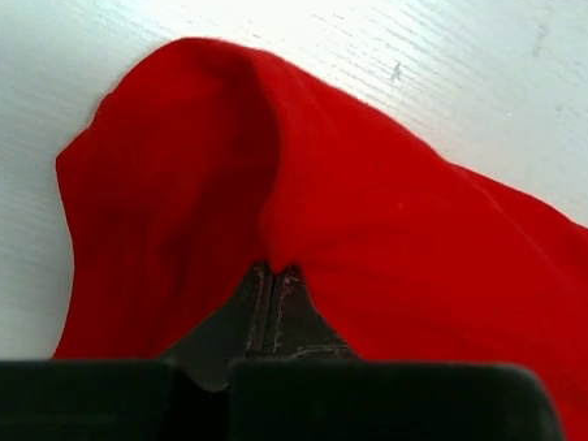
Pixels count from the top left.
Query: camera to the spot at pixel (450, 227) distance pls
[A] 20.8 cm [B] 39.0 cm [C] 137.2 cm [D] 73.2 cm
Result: A
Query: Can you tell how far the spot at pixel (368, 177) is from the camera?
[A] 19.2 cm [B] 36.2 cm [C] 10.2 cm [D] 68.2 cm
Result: A
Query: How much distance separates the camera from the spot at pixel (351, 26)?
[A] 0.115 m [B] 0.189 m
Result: B
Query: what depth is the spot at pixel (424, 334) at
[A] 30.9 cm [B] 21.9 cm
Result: B
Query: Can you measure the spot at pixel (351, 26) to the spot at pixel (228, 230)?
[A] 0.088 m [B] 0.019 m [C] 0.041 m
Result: A
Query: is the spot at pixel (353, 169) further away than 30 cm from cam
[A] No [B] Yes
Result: A
